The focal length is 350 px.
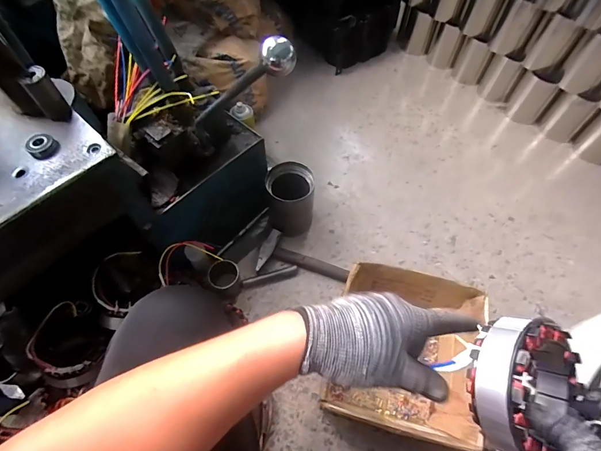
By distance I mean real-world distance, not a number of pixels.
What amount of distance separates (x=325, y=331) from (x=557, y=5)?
1.180 m

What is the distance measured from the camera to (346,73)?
129.9 cm

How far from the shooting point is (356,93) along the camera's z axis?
1.276 meters

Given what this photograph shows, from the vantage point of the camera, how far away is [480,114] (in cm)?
127.7

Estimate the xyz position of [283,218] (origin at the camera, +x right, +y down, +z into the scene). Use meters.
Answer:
(-0.044, -0.018, 0.934)

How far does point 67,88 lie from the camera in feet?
1.886

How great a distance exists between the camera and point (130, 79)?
66.0cm

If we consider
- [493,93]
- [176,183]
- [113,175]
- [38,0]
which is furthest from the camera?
[493,93]

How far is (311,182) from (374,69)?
2.405ft

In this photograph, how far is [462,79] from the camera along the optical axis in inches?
51.33

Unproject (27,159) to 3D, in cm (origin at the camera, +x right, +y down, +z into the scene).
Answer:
(-40.5, -9.8, 51.8)

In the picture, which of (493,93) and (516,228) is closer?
(516,228)

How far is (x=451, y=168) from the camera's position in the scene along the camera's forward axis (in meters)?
1.078

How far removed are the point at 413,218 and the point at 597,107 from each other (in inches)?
24.92

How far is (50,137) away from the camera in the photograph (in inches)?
20.92

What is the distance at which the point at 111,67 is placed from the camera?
0.705m

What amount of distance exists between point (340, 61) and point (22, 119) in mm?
1052

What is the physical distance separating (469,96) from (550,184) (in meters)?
0.428

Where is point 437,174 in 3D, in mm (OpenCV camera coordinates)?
(415, -154, 1054)

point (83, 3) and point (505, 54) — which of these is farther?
point (505, 54)

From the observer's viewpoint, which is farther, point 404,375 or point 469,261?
point 469,261

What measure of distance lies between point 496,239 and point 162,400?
947 mm

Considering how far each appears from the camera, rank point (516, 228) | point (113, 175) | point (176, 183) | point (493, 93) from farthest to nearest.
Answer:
point (493, 93), point (516, 228), point (176, 183), point (113, 175)
